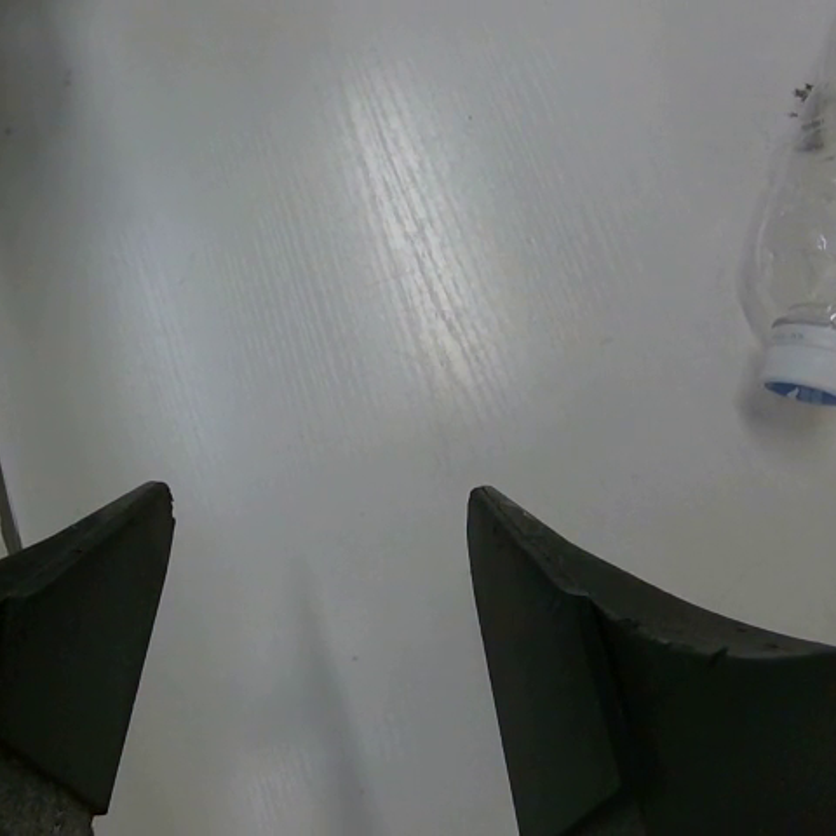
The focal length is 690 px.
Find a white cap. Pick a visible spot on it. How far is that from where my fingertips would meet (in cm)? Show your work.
Where the fingertips would meet: at (316, 501), depth ≈ 14.9 cm
White cap: at (812, 364), depth ≈ 23.3 cm
Forward = object depth − fingertip depth = 23.3 − 14.9 = 8.4 cm
Right of the fingertips ≈ 16.7 cm
Down from the fingertips ≈ -3.6 cm
Straight-line distance = √(forward² + right² + down²) = √(8.4² + 16.7² + (-3.6)²) = 19.0 cm
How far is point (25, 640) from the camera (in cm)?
8.3
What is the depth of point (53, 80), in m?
0.339
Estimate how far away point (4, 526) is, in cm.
31.8
